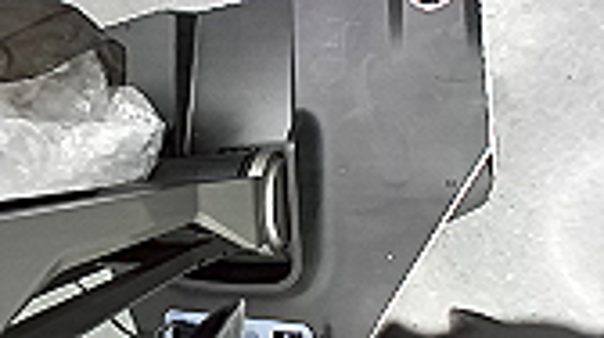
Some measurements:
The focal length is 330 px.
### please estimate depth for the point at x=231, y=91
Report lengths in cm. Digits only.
48.7

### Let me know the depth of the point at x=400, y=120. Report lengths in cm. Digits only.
37.9

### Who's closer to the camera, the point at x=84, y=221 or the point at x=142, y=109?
point at x=84, y=221

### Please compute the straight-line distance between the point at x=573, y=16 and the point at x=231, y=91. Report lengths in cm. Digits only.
60.5

